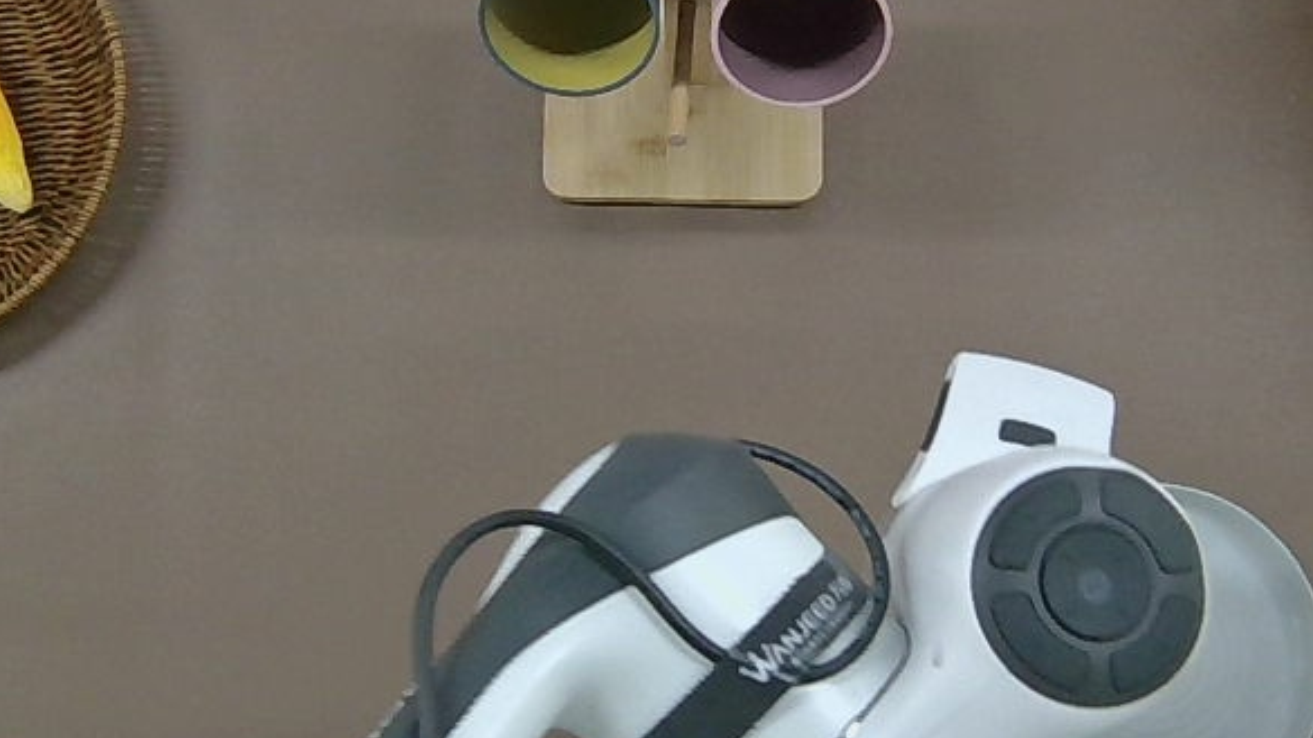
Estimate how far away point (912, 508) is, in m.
0.56
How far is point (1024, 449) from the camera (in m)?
0.58
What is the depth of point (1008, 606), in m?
0.43
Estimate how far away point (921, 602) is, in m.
0.46
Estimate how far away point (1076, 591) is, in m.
0.43
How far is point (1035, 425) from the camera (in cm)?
58.9
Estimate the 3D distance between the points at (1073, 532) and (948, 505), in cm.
4.7
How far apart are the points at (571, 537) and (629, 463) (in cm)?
3.1
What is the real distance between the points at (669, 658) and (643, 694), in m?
0.01
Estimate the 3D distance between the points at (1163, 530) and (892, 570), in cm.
12.7
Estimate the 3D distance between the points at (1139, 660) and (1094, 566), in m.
0.03
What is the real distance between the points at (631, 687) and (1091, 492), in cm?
14.6
